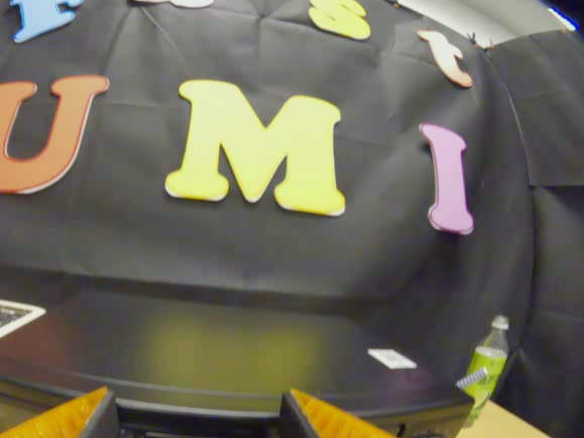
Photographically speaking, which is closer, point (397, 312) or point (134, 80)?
point (134, 80)

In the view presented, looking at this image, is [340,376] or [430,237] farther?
[430,237]

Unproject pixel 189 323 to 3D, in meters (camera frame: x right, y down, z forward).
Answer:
(-0.088, 0.104, 0.259)

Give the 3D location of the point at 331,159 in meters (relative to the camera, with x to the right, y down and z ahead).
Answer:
(0.086, -0.141, 0.663)

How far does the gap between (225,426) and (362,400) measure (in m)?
0.08

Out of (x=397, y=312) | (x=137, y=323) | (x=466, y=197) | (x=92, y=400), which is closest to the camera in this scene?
(x=92, y=400)

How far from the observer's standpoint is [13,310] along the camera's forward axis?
26.0cm

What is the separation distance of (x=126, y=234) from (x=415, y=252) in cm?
58.1

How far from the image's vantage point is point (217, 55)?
2.101 ft

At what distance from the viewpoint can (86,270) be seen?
1.473ft

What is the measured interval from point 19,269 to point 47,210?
5.24 inches

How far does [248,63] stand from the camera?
66.3 cm

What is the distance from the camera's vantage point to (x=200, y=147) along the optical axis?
575 mm

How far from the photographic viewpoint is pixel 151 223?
20.15 inches

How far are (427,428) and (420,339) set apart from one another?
57.5 centimetres

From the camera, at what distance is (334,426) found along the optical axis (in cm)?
9.9

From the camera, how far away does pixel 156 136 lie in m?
0.55
